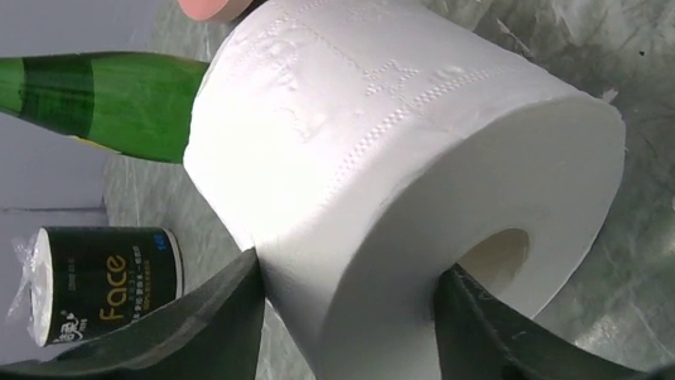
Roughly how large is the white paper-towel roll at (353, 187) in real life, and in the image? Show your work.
True size ≈ 14.0 cm
Opposite edges: (195, 102), (553, 295)
Size in pixels = sqrt((553 - 195)^2 + (295 - 102)^2) = 407 px
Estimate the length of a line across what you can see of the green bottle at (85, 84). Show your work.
True size ≈ 4.8 cm
Opposite edges: (76, 137), (91, 54)
Size in pixels = sqrt((91 - 76)^2 + (137 - 54)^2) = 84 px
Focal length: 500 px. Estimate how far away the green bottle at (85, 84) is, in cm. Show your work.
Distance from the camera = focal length * true size / size in pixels = 500 * 4.8 / 84 = 28.6 cm
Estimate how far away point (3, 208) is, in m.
0.623
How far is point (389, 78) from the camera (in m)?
0.122
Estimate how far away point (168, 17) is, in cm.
50.0
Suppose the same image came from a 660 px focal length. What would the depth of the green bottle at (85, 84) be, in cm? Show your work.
Distance from the camera = focal length * true size / size in pixels = 660 * 4.8 / 84 = 37.7 cm
